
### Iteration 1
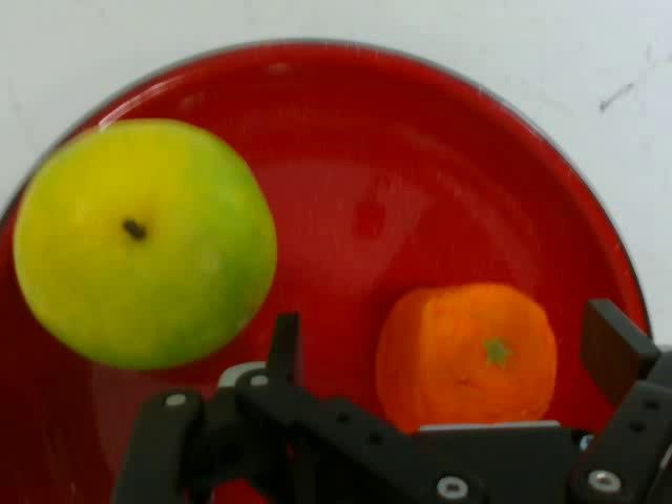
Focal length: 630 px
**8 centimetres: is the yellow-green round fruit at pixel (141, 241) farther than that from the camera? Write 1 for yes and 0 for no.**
1

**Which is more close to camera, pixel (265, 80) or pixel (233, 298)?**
pixel (233, 298)

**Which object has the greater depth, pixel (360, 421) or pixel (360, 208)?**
pixel (360, 208)


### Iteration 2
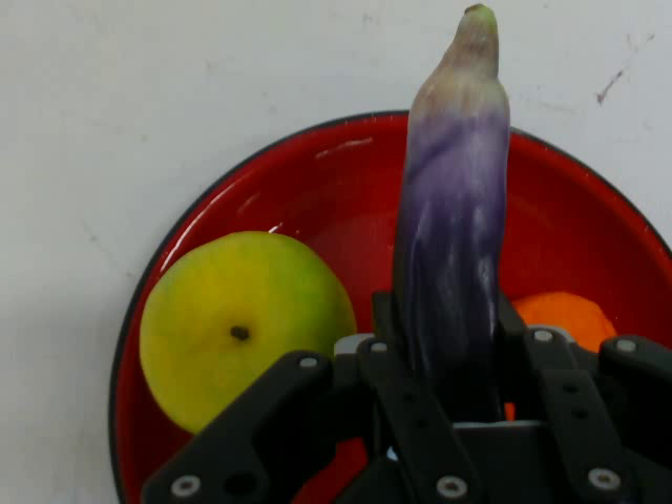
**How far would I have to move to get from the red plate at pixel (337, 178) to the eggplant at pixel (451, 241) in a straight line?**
approx. 13.3 centimetres

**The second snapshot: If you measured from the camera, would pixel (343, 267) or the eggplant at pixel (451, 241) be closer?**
the eggplant at pixel (451, 241)

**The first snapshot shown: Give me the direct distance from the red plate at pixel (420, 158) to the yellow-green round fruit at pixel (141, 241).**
approx. 12.6 centimetres

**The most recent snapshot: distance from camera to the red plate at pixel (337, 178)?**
approx. 27.9 centimetres

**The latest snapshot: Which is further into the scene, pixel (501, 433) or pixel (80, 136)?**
pixel (80, 136)

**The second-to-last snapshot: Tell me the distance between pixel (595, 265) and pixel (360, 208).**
approx. 9.4 centimetres

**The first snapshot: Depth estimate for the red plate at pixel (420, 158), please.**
approx. 26.3 centimetres

